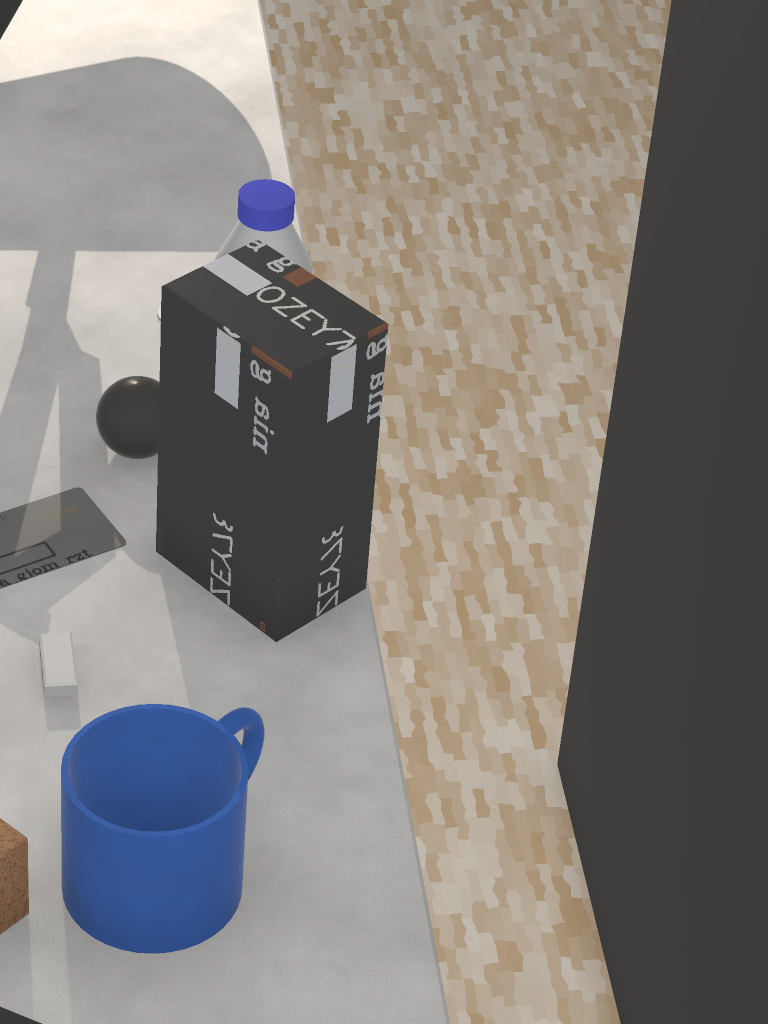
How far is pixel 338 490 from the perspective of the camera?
1.419m

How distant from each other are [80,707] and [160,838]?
0.592 feet

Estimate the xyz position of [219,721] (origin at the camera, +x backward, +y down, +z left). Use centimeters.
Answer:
(-130.6, 9.6, 7.6)

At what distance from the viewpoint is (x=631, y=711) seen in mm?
2407

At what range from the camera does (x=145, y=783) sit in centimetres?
132.7

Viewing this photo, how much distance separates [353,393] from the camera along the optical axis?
1.385m

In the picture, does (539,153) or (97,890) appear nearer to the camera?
(97,890)

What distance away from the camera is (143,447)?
153.2 cm

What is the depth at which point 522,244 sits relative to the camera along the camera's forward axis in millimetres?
3404

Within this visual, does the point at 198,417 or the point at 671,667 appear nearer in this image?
the point at 198,417

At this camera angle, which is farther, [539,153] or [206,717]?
[539,153]

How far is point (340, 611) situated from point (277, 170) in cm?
41.5

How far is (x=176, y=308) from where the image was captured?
1386 millimetres

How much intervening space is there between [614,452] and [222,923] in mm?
1202

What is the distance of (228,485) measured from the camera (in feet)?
4.655

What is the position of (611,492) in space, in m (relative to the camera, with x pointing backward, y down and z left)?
(-2.458, -0.017, -0.197)

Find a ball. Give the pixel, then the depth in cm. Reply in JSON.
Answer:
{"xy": [130, 417], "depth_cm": 152.5}

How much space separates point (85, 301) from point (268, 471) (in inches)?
12.54
